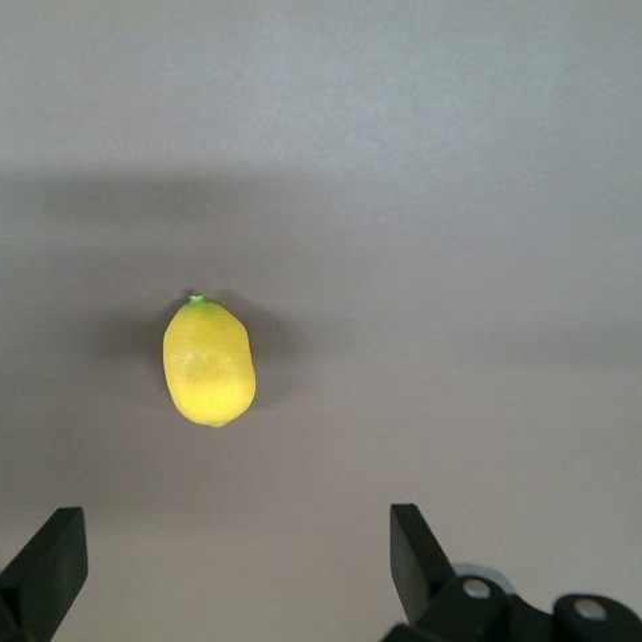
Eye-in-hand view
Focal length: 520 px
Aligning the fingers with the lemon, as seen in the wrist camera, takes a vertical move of 1.4 centimetres up.
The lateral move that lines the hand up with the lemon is 2.9 centimetres to the left.
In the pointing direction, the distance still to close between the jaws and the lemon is 17.1 centimetres.
